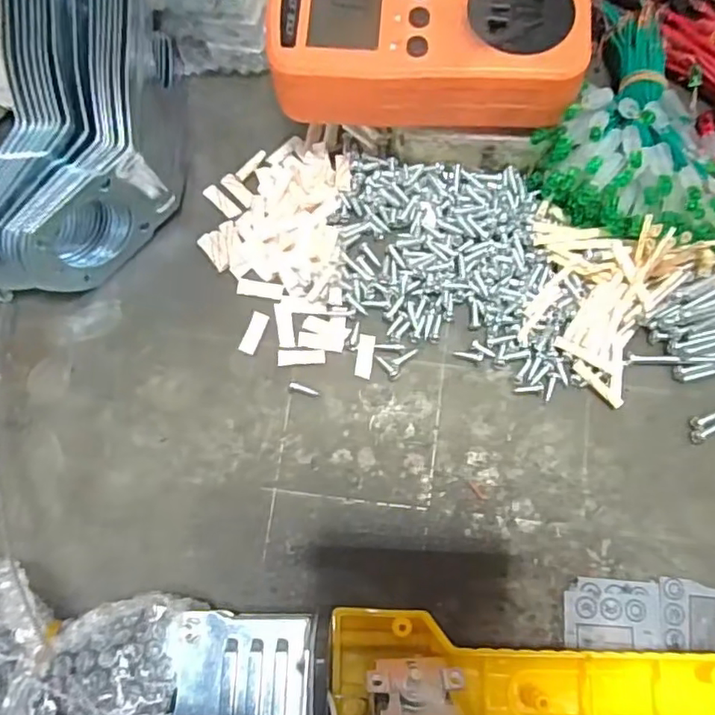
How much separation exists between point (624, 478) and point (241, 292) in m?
0.194

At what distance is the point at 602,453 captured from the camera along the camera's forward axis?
260mm

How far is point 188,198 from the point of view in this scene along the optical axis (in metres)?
0.303

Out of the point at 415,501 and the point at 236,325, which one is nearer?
the point at 415,501

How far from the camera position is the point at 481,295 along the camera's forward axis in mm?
280

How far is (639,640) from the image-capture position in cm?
23.2

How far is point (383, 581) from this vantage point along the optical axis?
0.805 feet

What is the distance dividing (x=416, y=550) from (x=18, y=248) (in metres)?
0.201

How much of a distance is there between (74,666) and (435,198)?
0.788ft

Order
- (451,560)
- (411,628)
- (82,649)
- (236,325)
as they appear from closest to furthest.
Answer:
(82,649), (411,628), (451,560), (236,325)

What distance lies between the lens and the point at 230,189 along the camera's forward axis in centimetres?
30.2

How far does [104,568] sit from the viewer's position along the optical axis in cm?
25.1

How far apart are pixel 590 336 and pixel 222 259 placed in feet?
0.571

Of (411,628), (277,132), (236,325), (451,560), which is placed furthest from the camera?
(277,132)

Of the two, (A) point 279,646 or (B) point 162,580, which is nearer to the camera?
(A) point 279,646

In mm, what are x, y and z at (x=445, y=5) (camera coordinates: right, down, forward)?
(36, -139, 250)

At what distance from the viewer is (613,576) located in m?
0.244

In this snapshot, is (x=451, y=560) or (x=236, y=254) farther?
(x=236, y=254)

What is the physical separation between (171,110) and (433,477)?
0.225 metres

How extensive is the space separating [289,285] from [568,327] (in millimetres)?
130

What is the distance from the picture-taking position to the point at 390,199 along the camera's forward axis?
293 mm

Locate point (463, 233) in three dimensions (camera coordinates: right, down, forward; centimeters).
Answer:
(5.2, -5.8, 28.8)

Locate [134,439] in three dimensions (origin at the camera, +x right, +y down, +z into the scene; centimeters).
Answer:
(-9.8, 3.8, 26.9)
